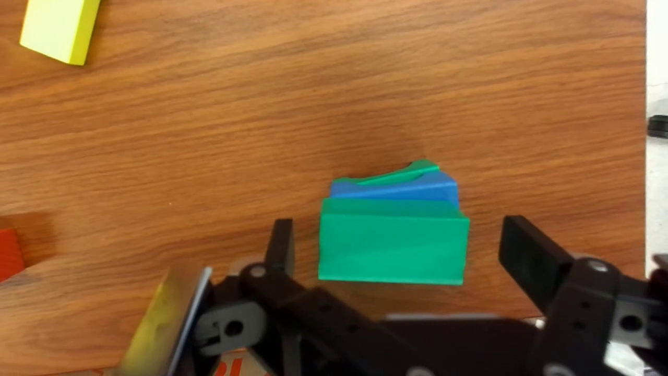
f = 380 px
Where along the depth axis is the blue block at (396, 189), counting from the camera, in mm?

184

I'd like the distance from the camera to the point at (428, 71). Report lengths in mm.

222

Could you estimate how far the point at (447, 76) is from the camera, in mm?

222

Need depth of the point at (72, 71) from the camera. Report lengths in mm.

229

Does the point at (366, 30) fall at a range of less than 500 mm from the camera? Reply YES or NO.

YES.

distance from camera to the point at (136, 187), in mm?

243

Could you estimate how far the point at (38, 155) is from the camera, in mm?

241

